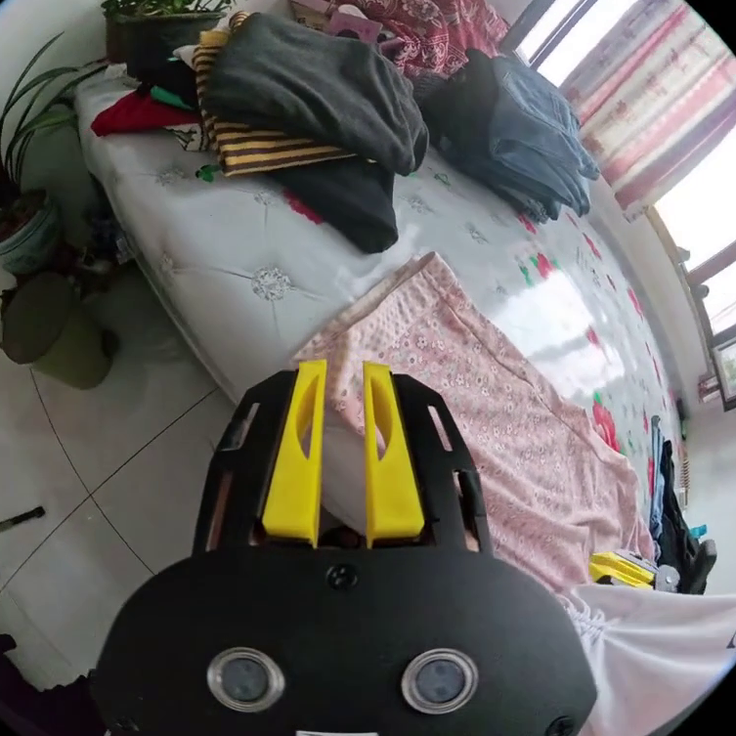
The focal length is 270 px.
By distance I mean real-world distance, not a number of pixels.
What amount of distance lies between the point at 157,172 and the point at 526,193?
71.3 centimetres

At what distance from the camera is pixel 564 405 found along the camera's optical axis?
1.100 feet

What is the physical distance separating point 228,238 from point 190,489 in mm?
967

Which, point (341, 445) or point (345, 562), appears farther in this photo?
point (341, 445)

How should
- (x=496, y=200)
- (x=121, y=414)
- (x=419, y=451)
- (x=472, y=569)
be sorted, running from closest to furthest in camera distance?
(x=472, y=569), (x=419, y=451), (x=496, y=200), (x=121, y=414)

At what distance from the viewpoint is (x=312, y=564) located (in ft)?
0.157

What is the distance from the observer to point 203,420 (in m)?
0.911

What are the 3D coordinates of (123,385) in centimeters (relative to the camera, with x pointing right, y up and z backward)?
(-91.4, -7.0, -77.8)

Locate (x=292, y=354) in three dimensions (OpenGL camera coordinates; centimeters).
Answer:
(-6.0, 1.1, -21.3)

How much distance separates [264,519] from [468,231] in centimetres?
47.7

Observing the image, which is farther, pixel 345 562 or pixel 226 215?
pixel 226 215

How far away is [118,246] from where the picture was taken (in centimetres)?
61.2

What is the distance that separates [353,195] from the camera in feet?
0.881

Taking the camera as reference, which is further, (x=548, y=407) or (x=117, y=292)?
(x=117, y=292)

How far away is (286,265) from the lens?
23.4 centimetres

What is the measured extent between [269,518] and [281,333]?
0.566 ft

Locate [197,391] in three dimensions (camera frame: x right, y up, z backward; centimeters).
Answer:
(-64.7, -9.1, -92.4)

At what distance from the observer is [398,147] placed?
0.854ft

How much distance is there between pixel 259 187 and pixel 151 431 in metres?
0.970

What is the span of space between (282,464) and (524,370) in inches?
13.38

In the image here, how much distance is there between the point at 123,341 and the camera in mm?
810

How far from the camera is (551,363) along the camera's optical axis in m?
0.396

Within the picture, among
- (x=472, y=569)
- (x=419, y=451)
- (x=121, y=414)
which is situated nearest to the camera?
(x=472, y=569)
